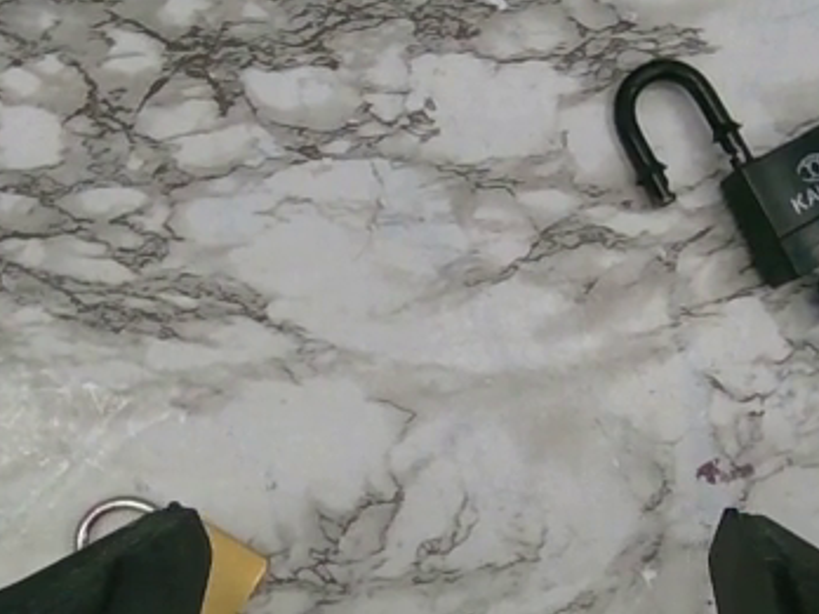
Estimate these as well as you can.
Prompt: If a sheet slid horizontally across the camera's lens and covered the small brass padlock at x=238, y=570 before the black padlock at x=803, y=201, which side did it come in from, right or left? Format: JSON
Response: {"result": "left"}

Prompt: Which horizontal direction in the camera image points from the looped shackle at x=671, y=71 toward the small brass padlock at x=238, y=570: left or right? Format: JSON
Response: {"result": "left"}

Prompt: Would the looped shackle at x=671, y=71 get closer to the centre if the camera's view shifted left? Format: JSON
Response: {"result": "no"}

